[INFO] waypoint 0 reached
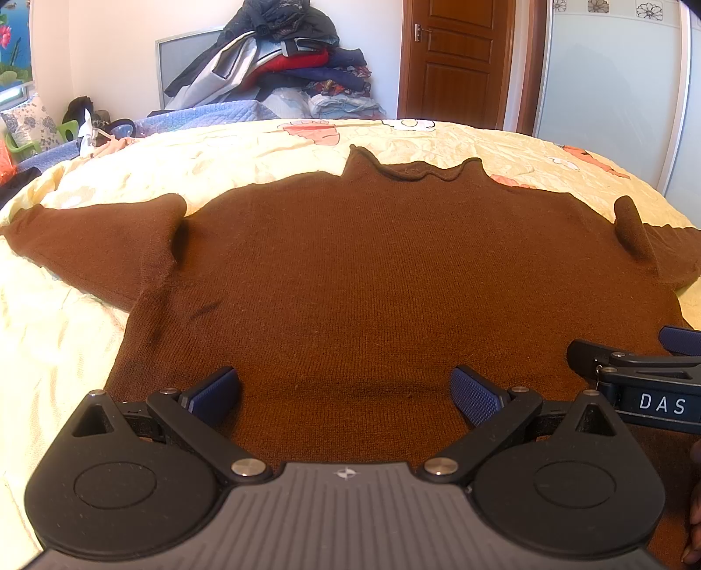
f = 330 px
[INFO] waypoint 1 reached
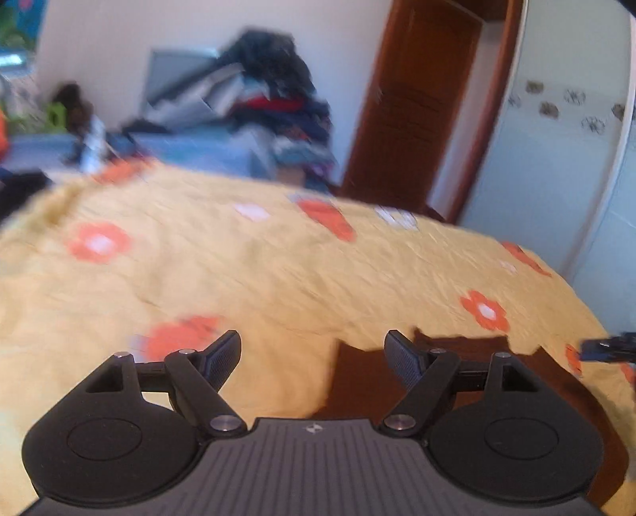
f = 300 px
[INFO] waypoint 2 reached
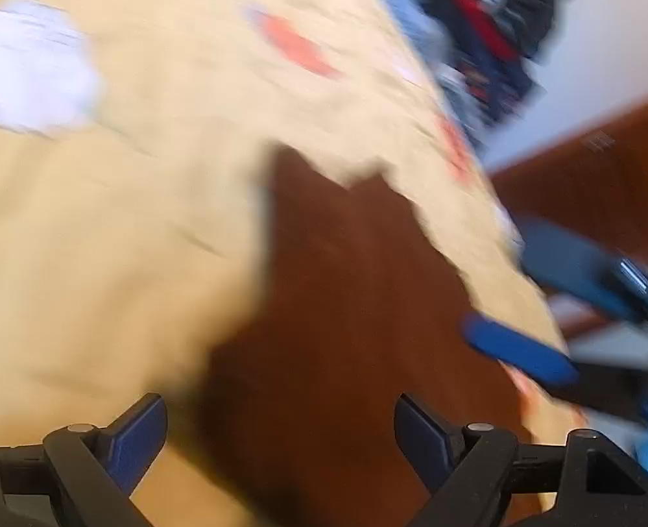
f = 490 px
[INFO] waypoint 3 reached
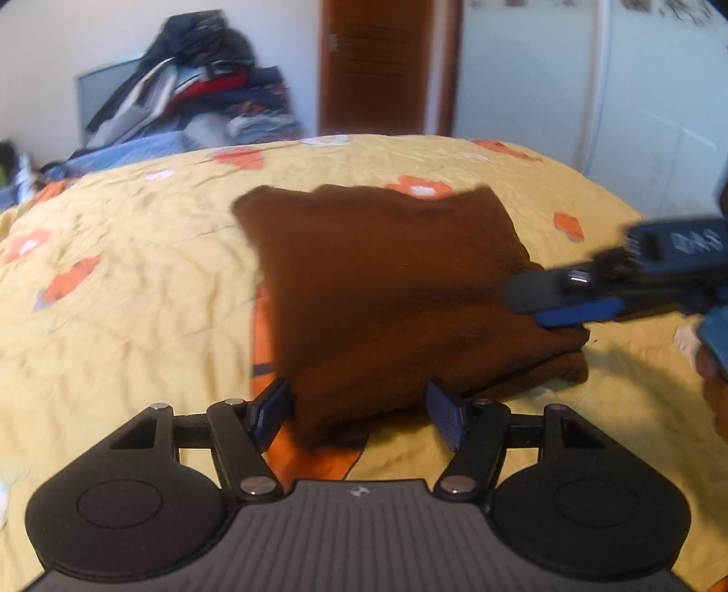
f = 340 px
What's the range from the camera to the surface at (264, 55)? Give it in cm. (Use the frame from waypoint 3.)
179.3

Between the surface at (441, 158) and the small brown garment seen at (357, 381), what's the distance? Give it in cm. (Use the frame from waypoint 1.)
270.5

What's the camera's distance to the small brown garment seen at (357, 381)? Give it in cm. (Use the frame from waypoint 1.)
25.6

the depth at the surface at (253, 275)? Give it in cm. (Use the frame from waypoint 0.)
19.9

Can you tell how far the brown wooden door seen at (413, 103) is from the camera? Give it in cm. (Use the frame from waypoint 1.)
214.3

